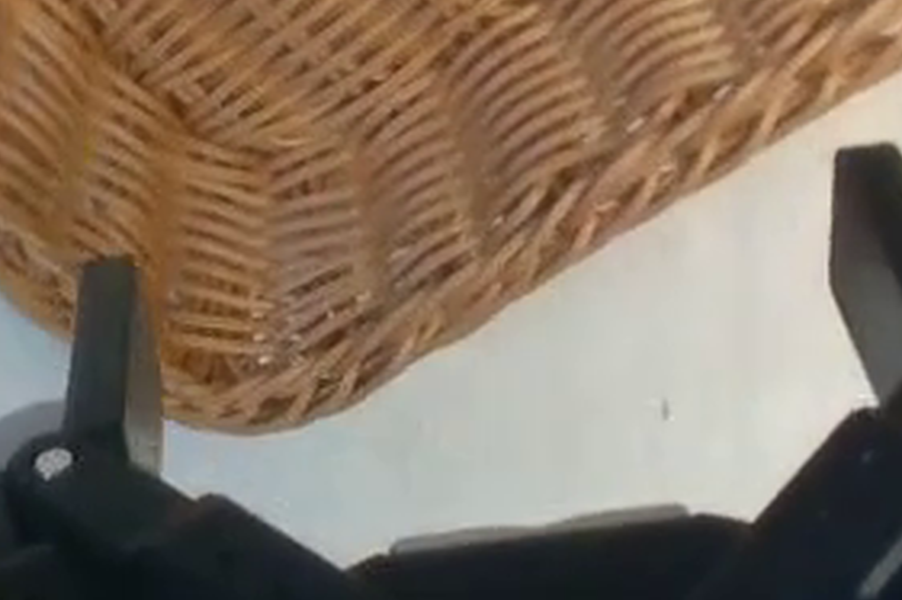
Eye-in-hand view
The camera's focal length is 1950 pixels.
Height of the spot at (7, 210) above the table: 6 cm
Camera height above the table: 40 cm
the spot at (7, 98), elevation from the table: 4 cm
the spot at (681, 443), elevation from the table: 0 cm
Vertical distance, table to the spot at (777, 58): 6 cm
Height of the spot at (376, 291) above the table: 5 cm
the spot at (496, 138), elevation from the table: 4 cm
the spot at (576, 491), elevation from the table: 0 cm
